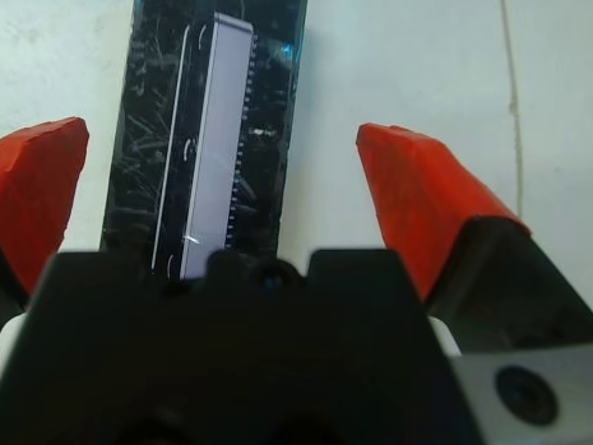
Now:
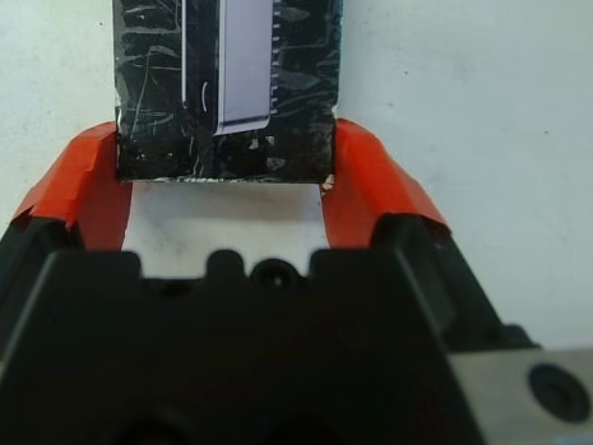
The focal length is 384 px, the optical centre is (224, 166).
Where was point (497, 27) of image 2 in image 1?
out of view
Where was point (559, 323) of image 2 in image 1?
[357, 16]
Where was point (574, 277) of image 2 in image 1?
out of view
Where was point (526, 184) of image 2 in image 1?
out of view
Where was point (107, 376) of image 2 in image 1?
on the gripper
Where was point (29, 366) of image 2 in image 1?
on the gripper
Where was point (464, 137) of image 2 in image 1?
out of view
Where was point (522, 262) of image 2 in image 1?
out of view
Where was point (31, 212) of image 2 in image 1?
on the gripper
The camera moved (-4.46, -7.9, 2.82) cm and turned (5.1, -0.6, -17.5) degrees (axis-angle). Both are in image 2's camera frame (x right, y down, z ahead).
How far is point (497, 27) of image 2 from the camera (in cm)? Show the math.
Same point in image 1: out of view, so can't triangulate
Depth ≈ 13.2 cm
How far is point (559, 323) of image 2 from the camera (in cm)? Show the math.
Same point in image 1: (357, 16)
Lens distortion: small
Without the rotation = (357, 16) rotated by (-5.1, 0.6, 17.5) degrees = (391, 99)
Shift in y = 99 - 323 = -224 px
Pixels from centre = 99 - 166 = -67 px
Depth = (focal length × move down - pixels from centre × move ahead) / shift = (384 × (-7.9) - (-67) × 2.82) / (-224) = (-3033.6 - (-188.94)) / (-224) = -2844.66 / (-224) = 12.7 cm
